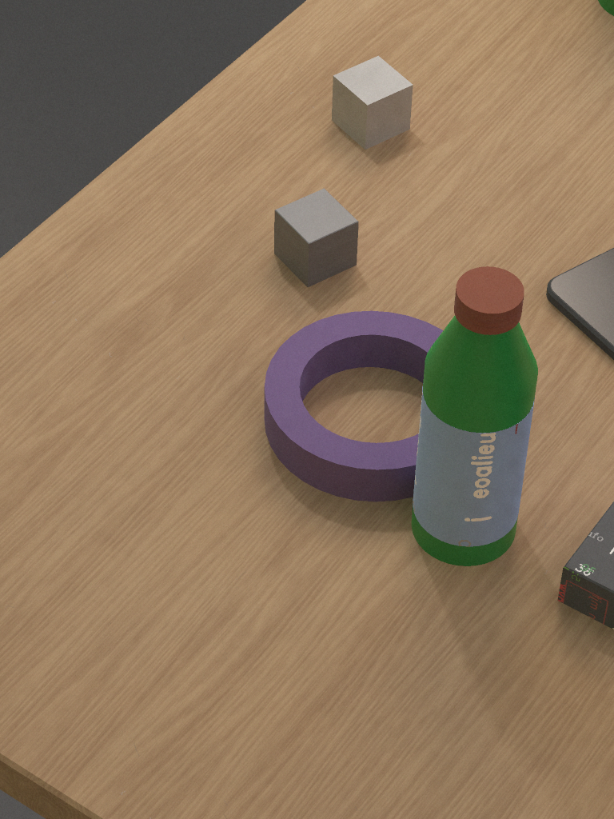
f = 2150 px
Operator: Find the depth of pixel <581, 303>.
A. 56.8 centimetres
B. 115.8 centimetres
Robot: B
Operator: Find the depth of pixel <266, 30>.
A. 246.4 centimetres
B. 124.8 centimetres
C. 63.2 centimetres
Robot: A
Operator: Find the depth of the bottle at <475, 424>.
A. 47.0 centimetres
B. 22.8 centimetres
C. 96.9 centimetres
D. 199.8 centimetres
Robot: C
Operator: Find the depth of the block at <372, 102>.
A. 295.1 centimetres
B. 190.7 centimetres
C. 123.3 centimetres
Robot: C
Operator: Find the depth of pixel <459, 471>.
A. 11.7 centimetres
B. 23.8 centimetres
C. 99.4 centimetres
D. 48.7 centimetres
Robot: C
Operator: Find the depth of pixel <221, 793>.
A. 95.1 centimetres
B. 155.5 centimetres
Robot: A
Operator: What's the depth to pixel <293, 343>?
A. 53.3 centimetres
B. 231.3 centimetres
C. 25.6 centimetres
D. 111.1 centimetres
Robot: D
